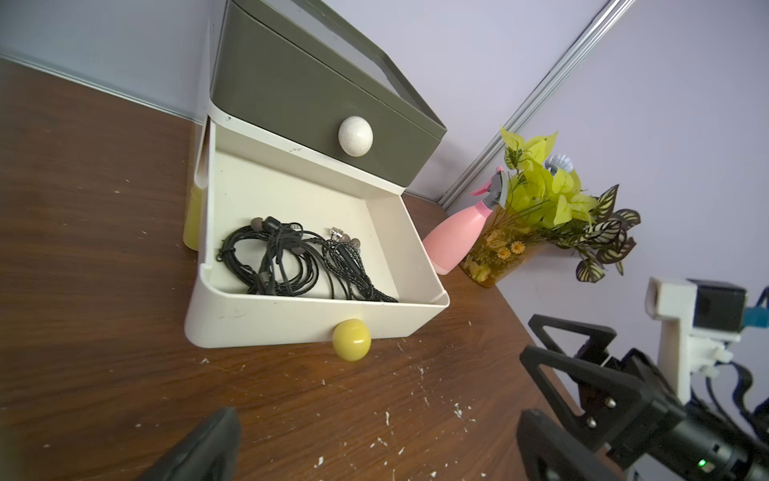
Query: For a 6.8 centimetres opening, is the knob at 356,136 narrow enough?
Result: Yes.
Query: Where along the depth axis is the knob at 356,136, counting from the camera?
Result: 22.0 centimetres.
